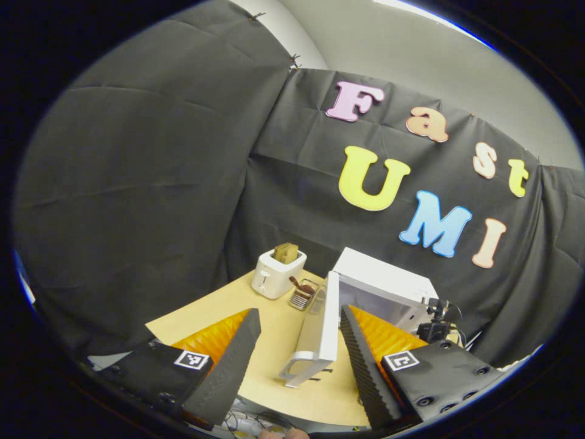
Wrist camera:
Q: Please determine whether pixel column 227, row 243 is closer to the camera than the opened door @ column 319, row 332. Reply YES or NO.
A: NO
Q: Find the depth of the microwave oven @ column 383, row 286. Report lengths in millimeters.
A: The microwave oven @ column 383, row 286 sits about 559 mm away.
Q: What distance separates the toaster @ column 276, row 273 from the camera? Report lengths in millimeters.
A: Approximately 691 mm.
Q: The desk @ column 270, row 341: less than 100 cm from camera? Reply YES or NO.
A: YES
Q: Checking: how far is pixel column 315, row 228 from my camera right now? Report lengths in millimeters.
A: Somewhere near 1035 mm.
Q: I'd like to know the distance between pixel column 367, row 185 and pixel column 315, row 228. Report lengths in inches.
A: Around 15.0 in.
